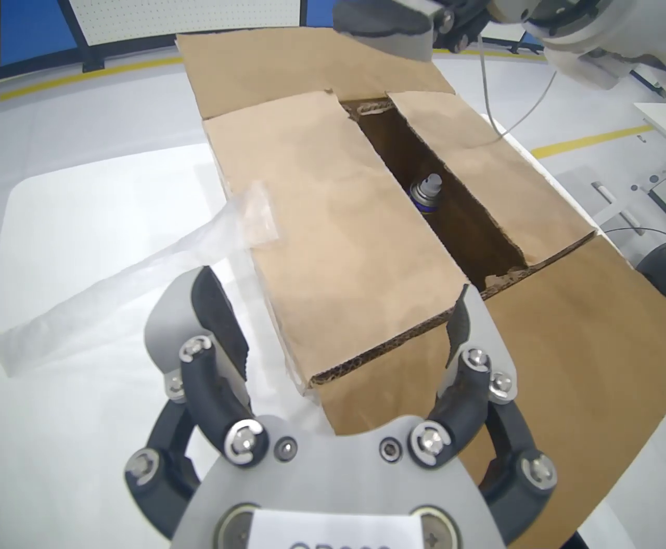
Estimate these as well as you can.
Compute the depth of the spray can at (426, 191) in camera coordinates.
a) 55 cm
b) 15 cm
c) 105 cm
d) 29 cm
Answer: d
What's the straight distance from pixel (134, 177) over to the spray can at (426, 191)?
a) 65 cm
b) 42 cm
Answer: b
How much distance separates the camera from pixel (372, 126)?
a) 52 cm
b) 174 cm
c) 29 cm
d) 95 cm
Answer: c
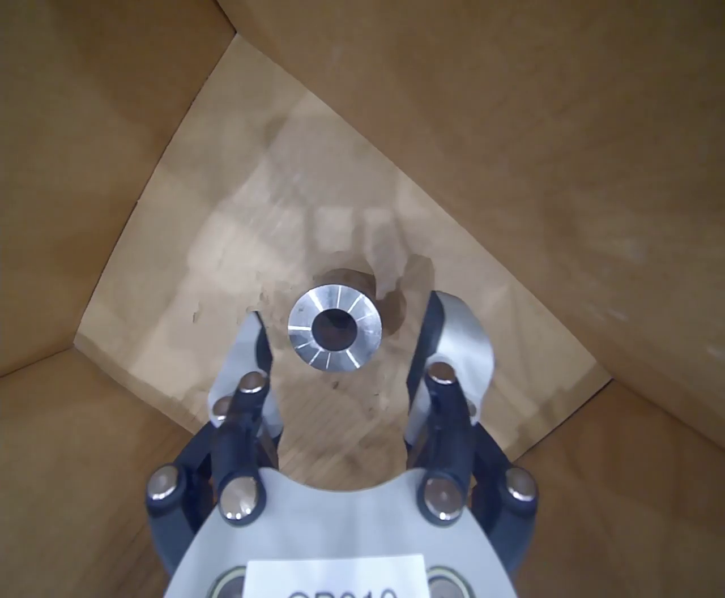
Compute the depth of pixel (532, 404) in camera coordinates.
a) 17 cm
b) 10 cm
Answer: a
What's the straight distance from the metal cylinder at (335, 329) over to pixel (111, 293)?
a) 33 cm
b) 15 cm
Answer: b
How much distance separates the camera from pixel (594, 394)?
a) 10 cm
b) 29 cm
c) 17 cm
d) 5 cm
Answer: c
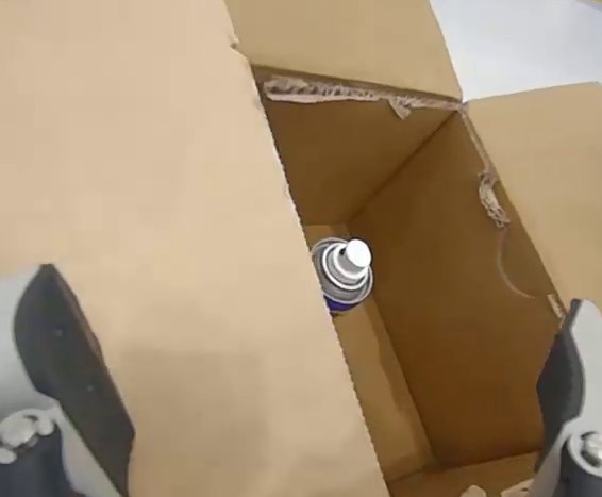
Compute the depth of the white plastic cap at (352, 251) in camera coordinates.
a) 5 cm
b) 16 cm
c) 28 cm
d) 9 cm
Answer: c
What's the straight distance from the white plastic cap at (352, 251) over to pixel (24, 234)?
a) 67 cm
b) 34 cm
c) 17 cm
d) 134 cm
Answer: c
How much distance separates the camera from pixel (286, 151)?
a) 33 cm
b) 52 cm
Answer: a
